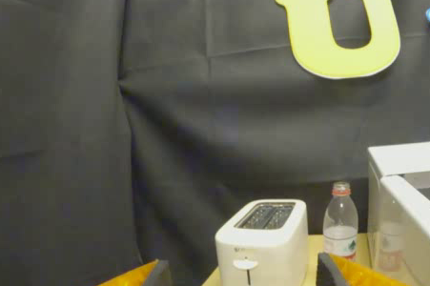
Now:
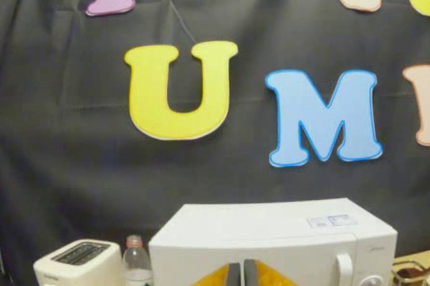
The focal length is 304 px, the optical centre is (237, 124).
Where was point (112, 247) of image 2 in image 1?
[299, 205]
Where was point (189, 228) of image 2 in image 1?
[409, 159]
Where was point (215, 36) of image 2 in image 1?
out of view
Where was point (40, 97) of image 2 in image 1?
[181, 48]
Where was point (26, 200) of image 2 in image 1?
[169, 165]
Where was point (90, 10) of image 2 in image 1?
out of view
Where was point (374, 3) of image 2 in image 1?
out of view
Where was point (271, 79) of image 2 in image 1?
out of view
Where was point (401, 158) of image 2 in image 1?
out of view
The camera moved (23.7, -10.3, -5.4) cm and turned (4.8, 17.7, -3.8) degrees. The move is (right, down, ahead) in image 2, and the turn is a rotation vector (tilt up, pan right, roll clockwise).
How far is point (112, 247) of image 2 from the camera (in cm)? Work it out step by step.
In image 1: (299, 205)
Lens distortion: too large to triangulate
Depth ≈ 64.9 cm
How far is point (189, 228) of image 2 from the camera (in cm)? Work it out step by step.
In image 1: (409, 159)
Lens distortion: too large to triangulate
Depth ≈ 55.9 cm
